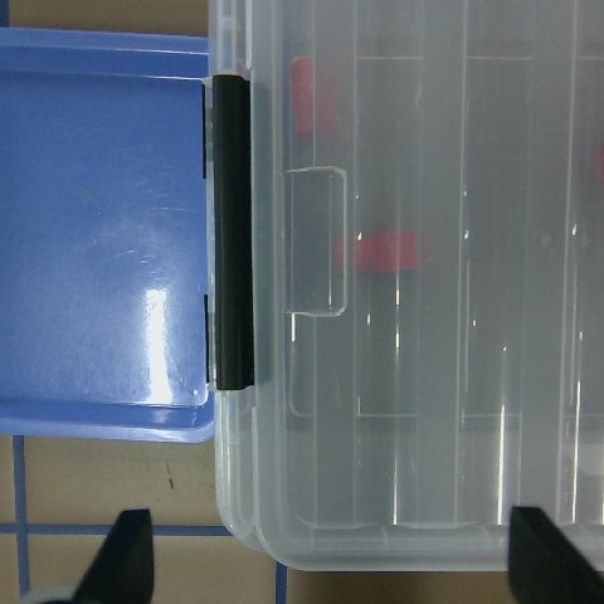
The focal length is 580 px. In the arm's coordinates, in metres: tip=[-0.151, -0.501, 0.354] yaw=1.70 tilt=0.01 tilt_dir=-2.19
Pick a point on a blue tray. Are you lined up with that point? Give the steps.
Blue tray: pixel (66, 248)
Going straight down, the gripper lands at: (306, 330)
Error right in the picture ≈ -0.206 m
Error up in the picture ≈ 0.074 m
Picture right, in the arm's axes = (cos(yaw), sin(yaw)) = (cos(1.70), sin(1.70)) = (-0.129, 0.992)
Picture up, in the arm's axes = (-sin(yaw), cos(yaw)) = (-0.992, -0.129)
Move = error right × picture right + error up × picture up = -0.206 × (-0.129, 0.992) + 0.074 × (-0.992, -0.129) = (-0.047, -0.214) m
Target = tip + move = (-0.151, -0.501) + (-0.047, -0.214) = (-0.198, -0.715) m
Distance to move = √((-0.047)² + (-0.214)²) = 0.219 m
Lined up (within 0.02 m)? 0.219 ≥ 0.02, so no
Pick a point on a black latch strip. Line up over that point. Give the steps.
Black latch strip: pixel (233, 349)
Going straight down, the gripper lands at: (306, 330)
Error right in the picture ≈ -0.045 m
Error up in the picture ≈ 0.015 m, after correcting for the viewing angle (in raw pixels, the point is below the landing spot)
Picture right, in the arm's axes = (cos(yaw), sin(yaw)) = (cos(1.70), sin(1.70)) = (-0.129, 0.992)
Picture up, in the arm's axes = (-sin(yaw), cos(yaw)) = (-0.992, -0.129)
Move = error right × picture right + error up × picture up = -0.045 × (-0.129, 0.992) + 0.015 × (-0.992, -0.129) = (-0.009, -0.047) m
Target = tip + move = (-0.151, -0.501) + (-0.009, -0.047) = (-0.160, -0.548) m
Distance to move = √((-0.009)² + (-0.047)²) = 0.048 m
Lined up to begin with (within 0.02 m)? 0.048 ≥ 0.02, so no
